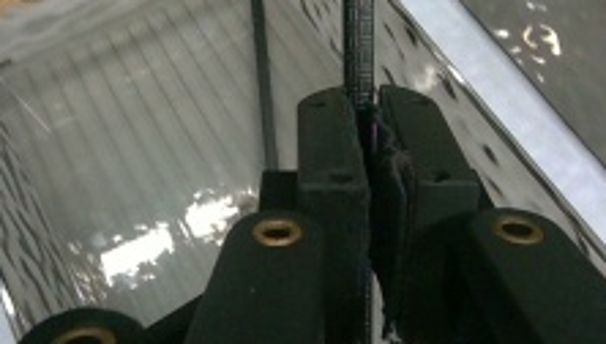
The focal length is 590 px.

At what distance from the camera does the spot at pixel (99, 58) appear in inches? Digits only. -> 11.1
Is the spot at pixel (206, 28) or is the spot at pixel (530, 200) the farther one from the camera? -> spot at pixel (206, 28)
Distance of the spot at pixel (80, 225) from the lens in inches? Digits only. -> 10.0
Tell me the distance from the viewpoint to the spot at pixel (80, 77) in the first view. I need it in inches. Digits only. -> 11.0
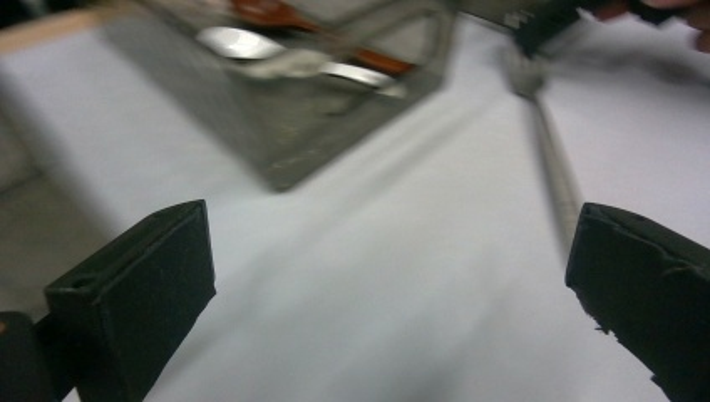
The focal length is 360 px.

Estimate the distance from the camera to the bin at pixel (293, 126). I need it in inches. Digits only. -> 6.6
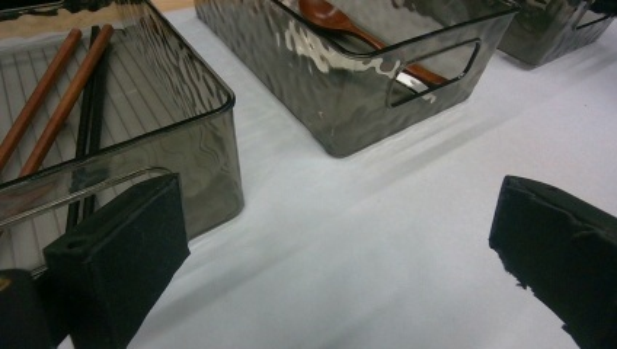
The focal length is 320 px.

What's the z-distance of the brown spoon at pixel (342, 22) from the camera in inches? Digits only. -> 12.6
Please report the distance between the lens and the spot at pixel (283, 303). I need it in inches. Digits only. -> 6.0
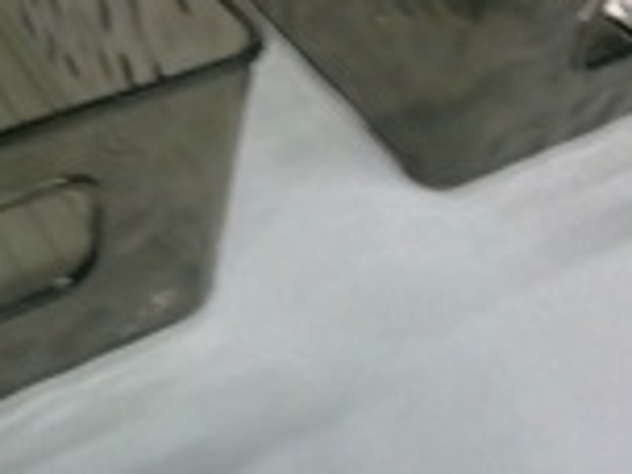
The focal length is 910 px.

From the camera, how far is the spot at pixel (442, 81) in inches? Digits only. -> 9.1
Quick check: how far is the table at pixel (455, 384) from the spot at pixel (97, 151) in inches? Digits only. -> 4.1
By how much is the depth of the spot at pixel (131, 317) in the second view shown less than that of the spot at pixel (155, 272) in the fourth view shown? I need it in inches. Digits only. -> 5.0
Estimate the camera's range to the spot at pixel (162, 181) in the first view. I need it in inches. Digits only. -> 10.2
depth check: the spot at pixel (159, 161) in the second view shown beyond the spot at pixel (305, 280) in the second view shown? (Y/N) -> Y
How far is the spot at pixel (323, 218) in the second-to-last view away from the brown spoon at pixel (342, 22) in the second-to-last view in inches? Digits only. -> 8.9
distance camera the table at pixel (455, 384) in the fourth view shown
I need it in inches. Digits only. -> 8.4
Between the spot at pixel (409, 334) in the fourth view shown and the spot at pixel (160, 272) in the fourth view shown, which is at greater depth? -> spot at pixel (409, 334) in the fourth view shown
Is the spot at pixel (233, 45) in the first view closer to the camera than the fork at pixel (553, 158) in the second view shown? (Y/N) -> N
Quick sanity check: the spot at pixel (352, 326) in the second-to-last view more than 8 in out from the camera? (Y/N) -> N
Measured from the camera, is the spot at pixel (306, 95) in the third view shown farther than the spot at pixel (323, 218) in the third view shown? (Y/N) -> Y
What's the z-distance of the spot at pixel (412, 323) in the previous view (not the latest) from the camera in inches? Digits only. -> 5.9
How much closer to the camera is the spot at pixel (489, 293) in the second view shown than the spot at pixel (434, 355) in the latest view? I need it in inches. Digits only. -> 2.3
